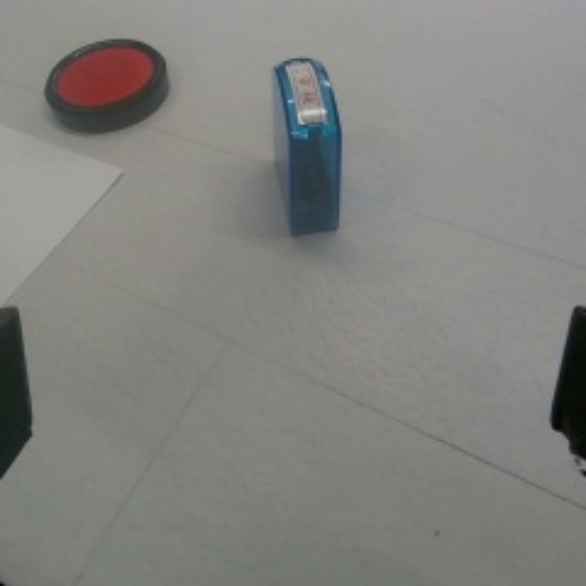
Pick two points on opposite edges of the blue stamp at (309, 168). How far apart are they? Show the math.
Real span ≈ 6.9 cm
Edge pixels: (305, 59), (312, 232)
Apparent span = sqrt((312 - 305)^2 + (232 - 59)^2) = 173 px
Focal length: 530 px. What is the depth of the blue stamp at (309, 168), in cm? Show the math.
Distance from the camera = focal length * real span / apparent span = 530 * 6.9 / 173 = 21.1 cm
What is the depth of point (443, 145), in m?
0.254
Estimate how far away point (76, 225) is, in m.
0.252
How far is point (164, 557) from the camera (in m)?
0.168
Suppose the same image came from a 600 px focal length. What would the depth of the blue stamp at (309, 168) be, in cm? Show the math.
Distance from the camera = focal length * real span / apparent span = 600 * 6.9 / 173 = 23.9 cm
